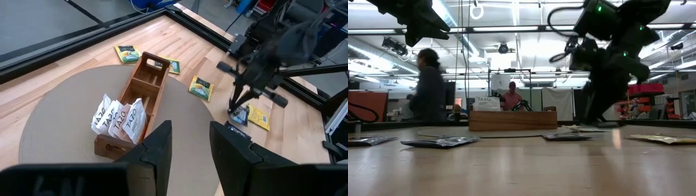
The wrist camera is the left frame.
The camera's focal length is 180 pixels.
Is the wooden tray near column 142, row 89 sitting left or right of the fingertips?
left

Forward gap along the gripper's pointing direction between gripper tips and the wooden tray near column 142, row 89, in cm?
28.0

